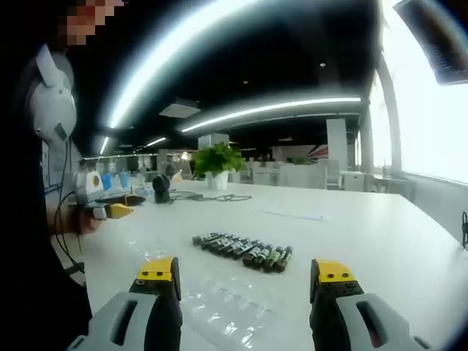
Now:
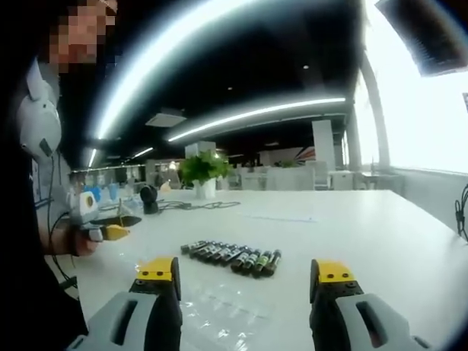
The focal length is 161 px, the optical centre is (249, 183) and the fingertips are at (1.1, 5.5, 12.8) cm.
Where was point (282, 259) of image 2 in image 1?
[293, 256]
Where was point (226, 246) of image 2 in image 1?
[238, 239]
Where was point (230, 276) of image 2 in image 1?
[242, 269]
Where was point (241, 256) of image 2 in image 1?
[253, 251]
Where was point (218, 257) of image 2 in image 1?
[229, 250]
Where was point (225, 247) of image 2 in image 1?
[237, 241]
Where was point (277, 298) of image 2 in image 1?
[287, 293]
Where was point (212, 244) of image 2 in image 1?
[225, 236]
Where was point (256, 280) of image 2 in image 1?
[267, 275]
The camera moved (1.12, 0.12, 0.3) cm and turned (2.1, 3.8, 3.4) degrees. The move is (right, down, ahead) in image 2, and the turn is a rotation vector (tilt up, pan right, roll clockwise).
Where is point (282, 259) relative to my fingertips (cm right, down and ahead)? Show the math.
Same point in image 1: (293, 256)
Lens distortion: small
Corrected for the turn = (293, 256) rotated by (-2.1, -3.8, -3.4) degrees = (287, 259)
Parallax in x = 287 - 282 = 5 px, too small to triangulate
Depth by eye ≈ 27.9 cm
Right of the camera ≈ 6.4 cm
Down from the camera ≈ 14.6 cm
Offset = (right, down, depth) - fingertips = (6.4, 14.6, 27.9) - (1.1, 5.5, 12.8) = (5.3, 9.1, 15.1) cm
Would closing now pinch that exact spot? no
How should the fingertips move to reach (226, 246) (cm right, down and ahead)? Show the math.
Same point in image 1: (238, 239)
Lens distortion: small
Corrected for the turn = (238, 239) rotated by (-2.1, -3.8, -3.4) degrees = (231, 247)
Parallax in x = 231 - 226 = 5 px, too small to triangulate
Depth by eye ≈ 32.5 cm
Right of the camera ≈ -5.0 cm
Down from the camera ≈ 13.5 cm
Offset = (right, down, depth) - fingertips = (-5.0, 13.5, 32.5) - (1.1, 5.5, 12.8) = (-6.1, 8.0, 19.7) cm
Would closing now pinch that exact spot? no
